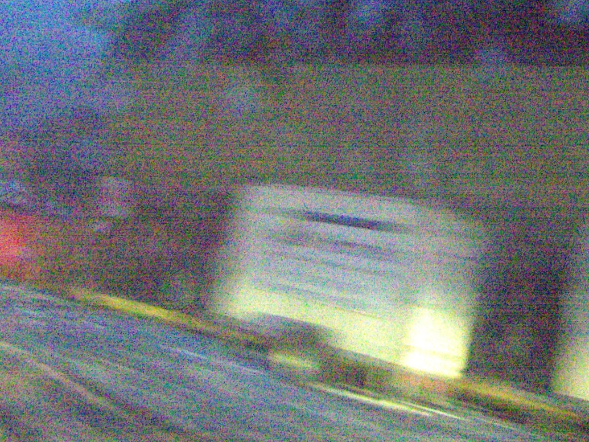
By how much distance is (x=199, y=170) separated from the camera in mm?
11278

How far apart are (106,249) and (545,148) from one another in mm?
9199

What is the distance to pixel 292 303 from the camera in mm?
7135

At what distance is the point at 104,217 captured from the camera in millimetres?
12902

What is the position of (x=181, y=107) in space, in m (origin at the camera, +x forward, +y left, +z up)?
(11.78, 2.15, 2.12)

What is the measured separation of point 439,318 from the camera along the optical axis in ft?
20.0

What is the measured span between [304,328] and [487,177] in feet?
11.1

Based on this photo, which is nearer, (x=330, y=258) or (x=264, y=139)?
(x=330, y=258)

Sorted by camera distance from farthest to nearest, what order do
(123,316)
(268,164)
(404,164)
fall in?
(123,316)
(268,164)
(404,164)

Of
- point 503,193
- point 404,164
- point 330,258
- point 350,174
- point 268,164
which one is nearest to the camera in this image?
point 330,258

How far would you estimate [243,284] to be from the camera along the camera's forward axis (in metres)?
7.71

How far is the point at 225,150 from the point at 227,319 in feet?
13.4

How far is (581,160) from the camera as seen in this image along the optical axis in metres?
7.06

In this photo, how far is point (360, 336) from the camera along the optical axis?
6.44m

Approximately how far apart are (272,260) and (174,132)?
17.4ft

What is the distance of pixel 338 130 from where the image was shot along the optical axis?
9.41m

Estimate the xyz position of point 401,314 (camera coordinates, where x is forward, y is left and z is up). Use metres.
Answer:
(6.16, -1.20, -1.01)

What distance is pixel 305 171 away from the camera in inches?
383

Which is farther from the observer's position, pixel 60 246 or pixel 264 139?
pixel 60 246

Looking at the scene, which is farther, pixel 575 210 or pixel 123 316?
pixel 123 316

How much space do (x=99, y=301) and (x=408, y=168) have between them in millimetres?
7454

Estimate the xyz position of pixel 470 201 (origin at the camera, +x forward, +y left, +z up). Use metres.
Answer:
(7.92, -2.56, 0.29)

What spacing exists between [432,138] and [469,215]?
7.57 feet
